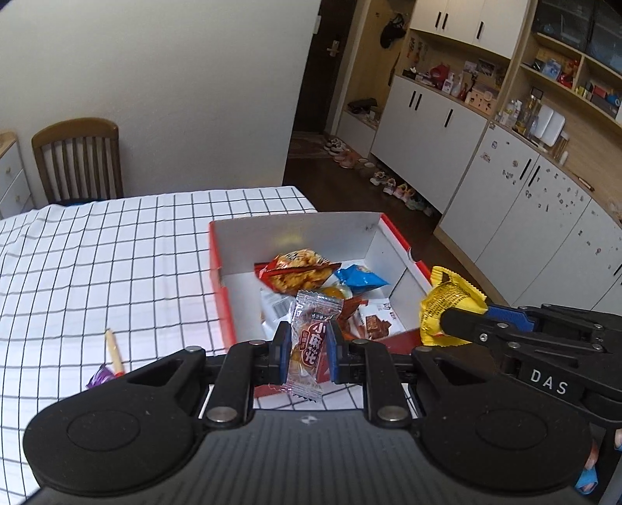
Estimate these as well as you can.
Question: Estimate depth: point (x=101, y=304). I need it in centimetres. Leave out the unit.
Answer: 34.9

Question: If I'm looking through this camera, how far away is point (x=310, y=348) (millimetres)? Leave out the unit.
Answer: 149

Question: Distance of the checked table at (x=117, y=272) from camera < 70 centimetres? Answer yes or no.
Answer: yes

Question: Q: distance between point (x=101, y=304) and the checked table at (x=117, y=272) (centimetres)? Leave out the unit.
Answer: 6.7

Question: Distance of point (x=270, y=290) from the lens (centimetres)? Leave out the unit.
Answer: 43.8

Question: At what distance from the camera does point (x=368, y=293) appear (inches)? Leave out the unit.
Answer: 18.8

